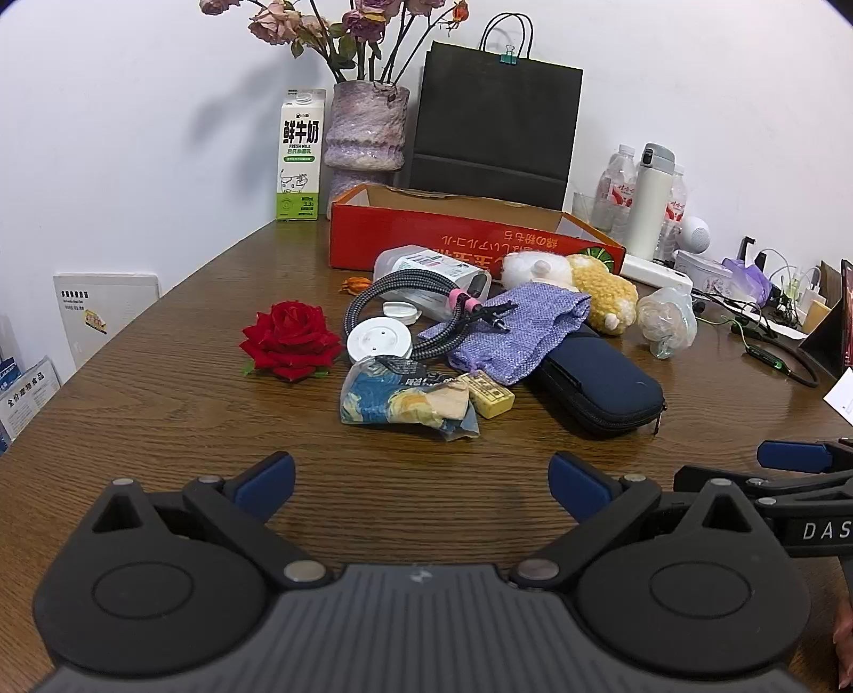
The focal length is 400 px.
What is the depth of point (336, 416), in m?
0.213
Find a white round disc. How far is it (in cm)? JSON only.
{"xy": [379, 339], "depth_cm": 24.7}
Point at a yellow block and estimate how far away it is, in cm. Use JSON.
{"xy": [491, 397], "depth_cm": 22.3}
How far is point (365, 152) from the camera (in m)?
0.555
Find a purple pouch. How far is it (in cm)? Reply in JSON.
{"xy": [520, 331], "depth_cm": 25.3}
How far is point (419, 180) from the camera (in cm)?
59.2
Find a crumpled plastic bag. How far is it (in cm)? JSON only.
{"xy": [667, 317], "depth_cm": 31.1}
